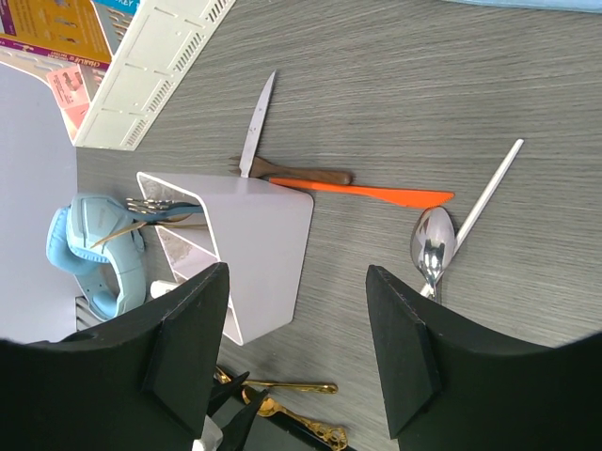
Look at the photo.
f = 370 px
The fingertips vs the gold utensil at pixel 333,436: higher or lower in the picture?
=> Higher.
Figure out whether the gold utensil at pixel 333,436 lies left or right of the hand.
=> Right.
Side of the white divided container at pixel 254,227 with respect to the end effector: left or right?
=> Left.
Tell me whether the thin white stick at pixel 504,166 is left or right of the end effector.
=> Right.
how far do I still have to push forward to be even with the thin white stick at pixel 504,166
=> About 0.112 meters.
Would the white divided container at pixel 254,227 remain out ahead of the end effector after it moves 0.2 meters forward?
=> No.
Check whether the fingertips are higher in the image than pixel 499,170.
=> No.
